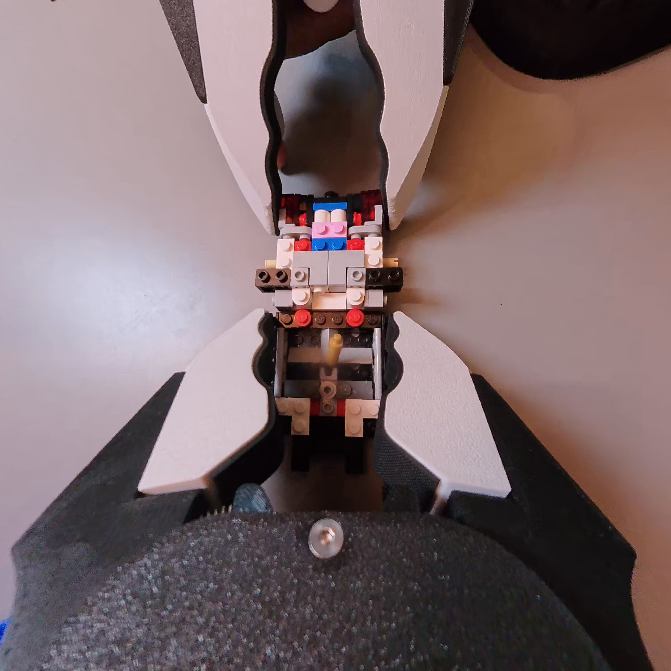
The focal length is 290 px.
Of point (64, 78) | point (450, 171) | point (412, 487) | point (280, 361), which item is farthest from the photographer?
point (64, 78)

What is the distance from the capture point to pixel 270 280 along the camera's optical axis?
12.9 centimetres

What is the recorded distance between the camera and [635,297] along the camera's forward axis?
5.56 inches

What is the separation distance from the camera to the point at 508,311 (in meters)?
0.14

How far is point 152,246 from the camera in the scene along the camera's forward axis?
16.2cm

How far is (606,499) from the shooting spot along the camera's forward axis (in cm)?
12.8

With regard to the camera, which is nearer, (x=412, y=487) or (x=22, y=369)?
(x=412, y=487)

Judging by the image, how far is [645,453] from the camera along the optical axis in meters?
0.13

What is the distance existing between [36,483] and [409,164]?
0.23 metres

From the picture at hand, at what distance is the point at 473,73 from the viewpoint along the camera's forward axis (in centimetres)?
16.7

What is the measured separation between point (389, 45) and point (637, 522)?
210 mm

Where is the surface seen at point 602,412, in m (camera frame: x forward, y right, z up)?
(0.134, 0.120, -0.035)

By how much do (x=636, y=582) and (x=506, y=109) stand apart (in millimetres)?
231

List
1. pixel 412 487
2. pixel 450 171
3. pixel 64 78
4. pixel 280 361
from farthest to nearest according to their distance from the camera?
pixel 64 78 → pixel 450 171 → pixel 280 361 → pixel 412 487

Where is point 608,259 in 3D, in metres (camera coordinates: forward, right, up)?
(0.145, 0.133, 0.037)

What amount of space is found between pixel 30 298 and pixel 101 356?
57 mm

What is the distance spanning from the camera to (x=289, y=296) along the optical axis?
13.1cm

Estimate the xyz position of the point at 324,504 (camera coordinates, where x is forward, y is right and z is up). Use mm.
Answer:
(134, -5, -78)

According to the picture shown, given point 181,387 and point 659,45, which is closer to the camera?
point 181,387

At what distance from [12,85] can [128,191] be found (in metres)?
0.12

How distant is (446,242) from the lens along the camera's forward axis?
0.499 feet

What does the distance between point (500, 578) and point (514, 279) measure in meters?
0.14

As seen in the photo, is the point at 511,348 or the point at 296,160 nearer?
the point at 511,348
